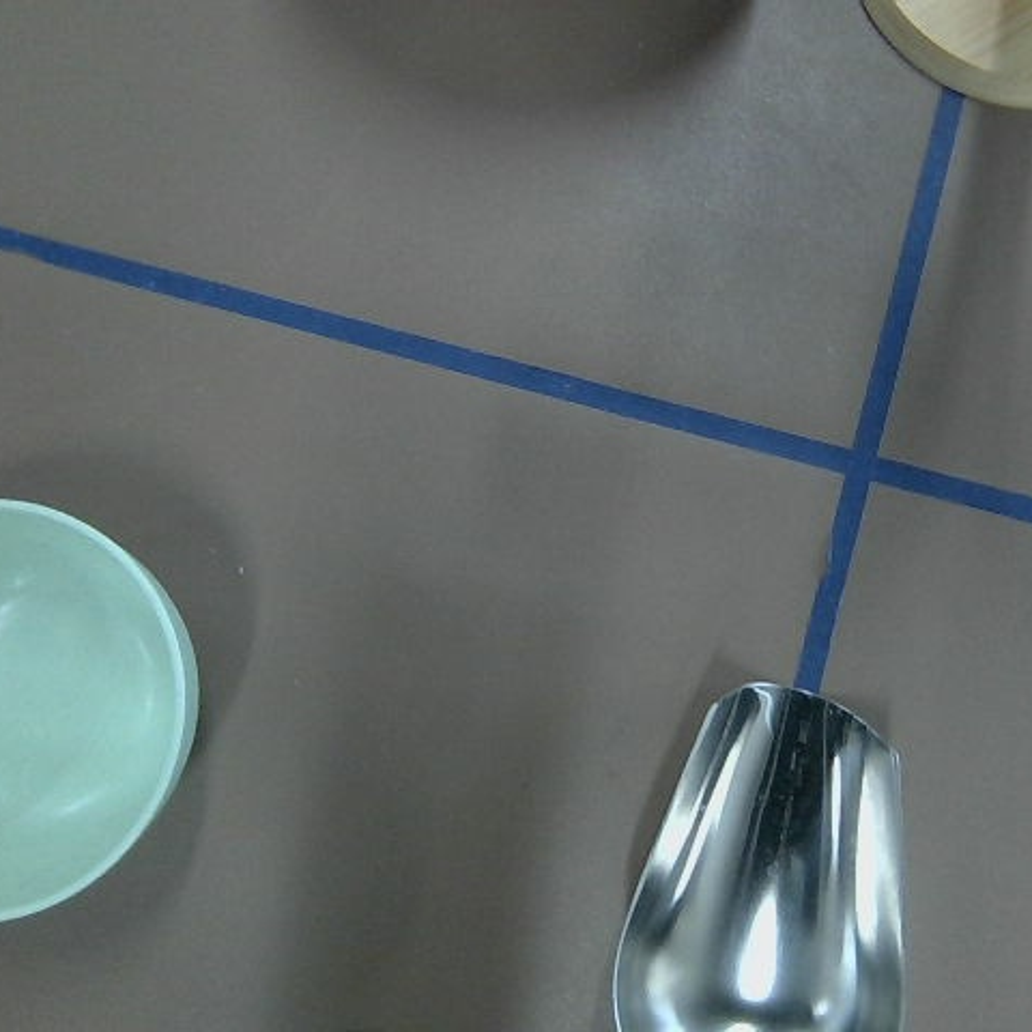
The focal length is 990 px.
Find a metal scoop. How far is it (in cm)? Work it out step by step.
Location: (764, 919)
Edges: (650, 857), (899, 857)
Span in pixels = 899 - 650 = 249 px
True span ≈ 8.9 cm
Depth = focal length · true span / span in pixels = 990 · 8.9 / 249 = 35.4 cm
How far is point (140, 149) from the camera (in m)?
0.400
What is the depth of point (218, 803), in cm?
37.3
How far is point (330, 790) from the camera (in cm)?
37.3
